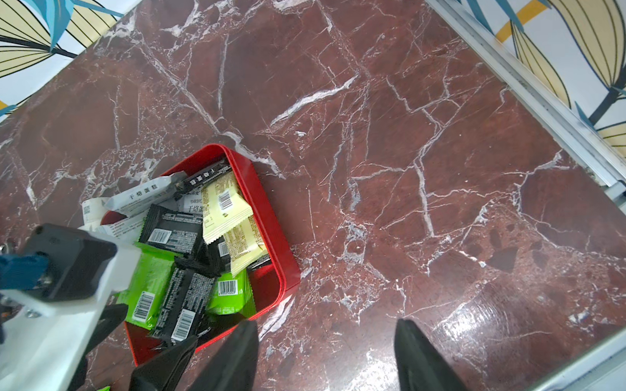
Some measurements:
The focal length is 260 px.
Q1. The surface at (x=346, y=72) — depth? Reply in plain English.
A1. That's 337 mm.

Q2. What's the distance from my viewpoint to the surface at (x=238, y=202)? Reply in plain English.
A2. 281 mm or so.

Q3. Which is the far one, the surface at (x=180, y=352) or the surface at (x=37, y=371)? Reply in plain English.
A3. the surface at (x=180, y=352)

